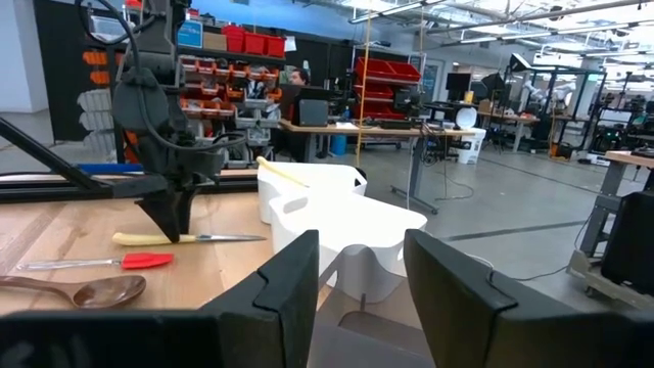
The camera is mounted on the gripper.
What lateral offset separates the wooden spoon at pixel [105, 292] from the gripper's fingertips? left: 24.5 centimeters
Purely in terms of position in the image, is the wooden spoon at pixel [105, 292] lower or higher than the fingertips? lower
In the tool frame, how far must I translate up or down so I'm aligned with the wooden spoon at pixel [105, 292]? down: 17.0 centimeters
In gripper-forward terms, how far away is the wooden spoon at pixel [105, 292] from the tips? around 18.8 centimeters
